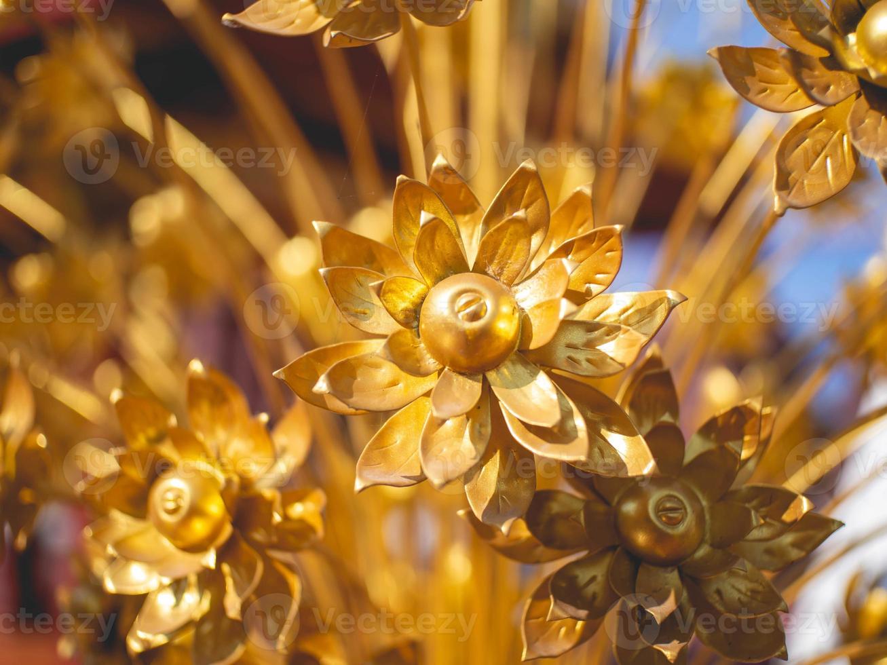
Question: Checking: how far is the flower center bud at <470, 323> from my camera right now in centimeters?
Answer: 44.0

Question: Checking: how far is the golden flower sculpture at <482, 338> from my camera right now in centimeters?
Answer: 44.0

Question: Checking: how far is the golden flower petal at <590, 349> from my camera right now in centimeters?
Answer: 45.2

Question: Checking: how far is point <587, 309> from my camera right now in centimeters?
Answer: 46.4

Question: Checking: how far is point <167, 437> from my camera right now in centimeters?
Answer: 55.5

